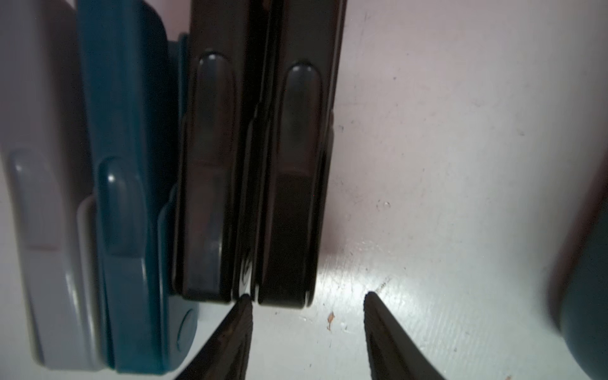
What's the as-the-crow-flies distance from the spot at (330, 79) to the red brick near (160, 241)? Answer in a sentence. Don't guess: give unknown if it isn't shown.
unknown
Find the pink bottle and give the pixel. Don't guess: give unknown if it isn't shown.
unknown
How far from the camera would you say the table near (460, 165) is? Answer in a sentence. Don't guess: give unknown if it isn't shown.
That's 11.1 cm.
